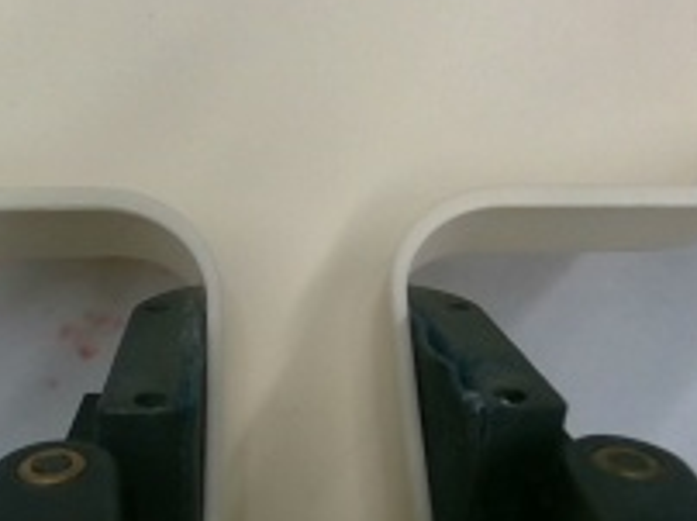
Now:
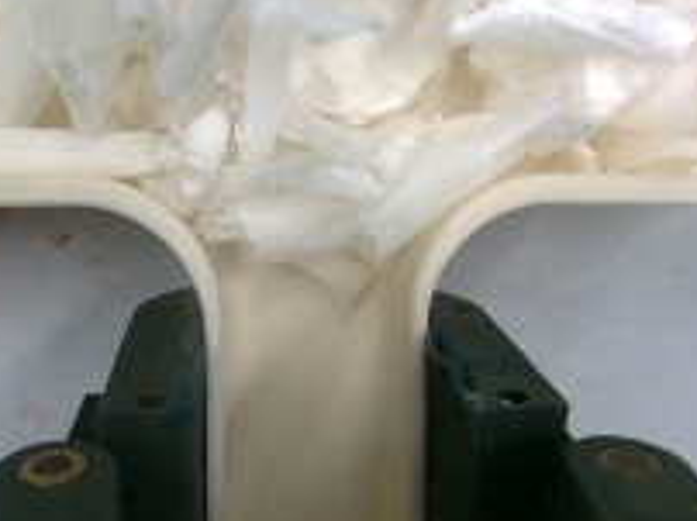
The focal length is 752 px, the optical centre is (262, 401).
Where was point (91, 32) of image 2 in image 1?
out of view
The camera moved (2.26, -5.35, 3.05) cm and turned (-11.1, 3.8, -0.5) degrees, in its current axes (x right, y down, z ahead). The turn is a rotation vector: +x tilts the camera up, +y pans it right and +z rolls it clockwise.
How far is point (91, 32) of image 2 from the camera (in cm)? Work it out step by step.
In image 1: out of view, so can't triangulate
Depth ≈ 7.3 cm
